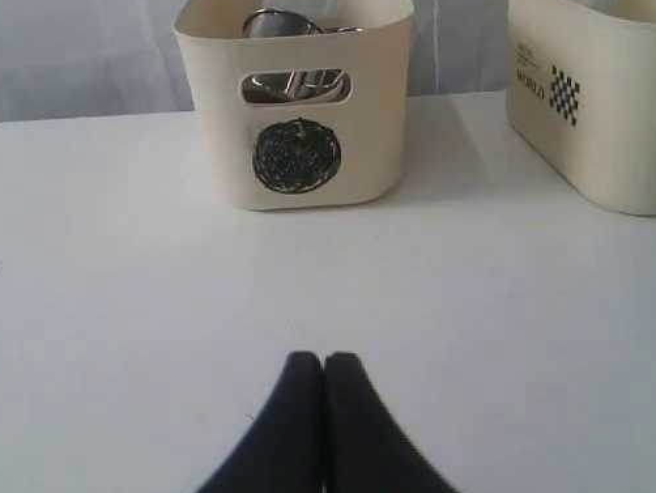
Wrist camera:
How far off is the point at (230, 88) from whoever took this picture? Roughly is fine.
Answer: Approximately 444 mm.
How far off is the point at (441, 487) from whoever took this picture? Roughly is fine.
Answer: Approximately 77 mm.
How far off is the point at (63, 489) from whoever took this picture? Roughly is fine.
Answer: Approximately 305 mm.
How far off is the point at (654, 348) from whoever took this picture? Roughly is fine.
Answer: Approximately 370 mm.
How far off is the point at (255, 131) from whoever took this picture? Roughly is fine.
Answer: Approximately 466 mm.
How far off is the point at (197, 46) from whoever took this picture? Roughly is fine.
Answer: Approximately 431 mm.
Please estimate how far the point at (654, 348) lies from the point at (574, 396). Roughly is fine.
Answer: Approximately 66 mm.
